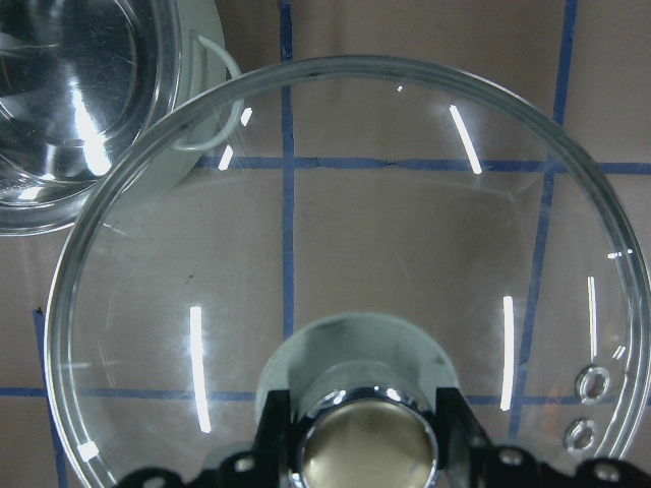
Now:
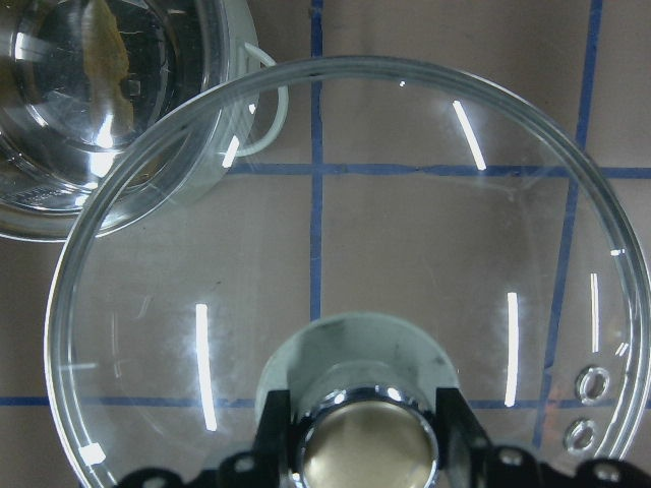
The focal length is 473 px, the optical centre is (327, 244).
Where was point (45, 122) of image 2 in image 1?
[11, 115]
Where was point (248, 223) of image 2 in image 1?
[220, 217]
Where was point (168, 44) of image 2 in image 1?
[132, 36]
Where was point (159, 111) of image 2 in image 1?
[127, 105]
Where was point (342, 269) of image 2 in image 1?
[315, 264]
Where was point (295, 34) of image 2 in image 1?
[264, 25]
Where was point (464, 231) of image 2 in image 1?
[438, 226]
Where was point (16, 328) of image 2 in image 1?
out of view
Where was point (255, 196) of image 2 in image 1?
[227, 190]
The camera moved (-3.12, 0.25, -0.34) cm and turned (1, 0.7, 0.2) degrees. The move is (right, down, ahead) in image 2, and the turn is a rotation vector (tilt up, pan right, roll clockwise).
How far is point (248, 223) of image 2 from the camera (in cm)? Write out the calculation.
Same point in image 1: (220, 217)
Lens distortion: small
With the camera's turn undone = (220, 217) rotated by (-1, -0.7, -0.2) degrees = (214, 226)
Parallax in x = 214 - 248 = -34 px
Pixels from centre = 214 - 327 = -113 px
Depth = (focal length * move right - pixels from centre * move ahead) / parallax = (473 * (-3.12) - (-113) * (-0.34)) / (-34) = (-1475.76 - 38.42) / (-34) = -1514.18 / (-34) = 44.5 cm
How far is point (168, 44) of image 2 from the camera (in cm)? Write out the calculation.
Same point in image 1: (132, 36)
Lens distortion: small
With the camera's turn undone = (132, 36) rotated by (-1, -0.7, -0.2) degrees = (126, 45)
Parallax in x = 126 - 168 = -42 px
Pixels from centre = 126 - 327 = -201 px
Depth = (focal length * move right - pixels from centre * move ahead) / parallax = (473 * (-3.12) - (-201) * (-0.34)) / (-42) = (-1475.76 - 68.34) / (-42) = -1544.1 / (-42) = 36.8 cm
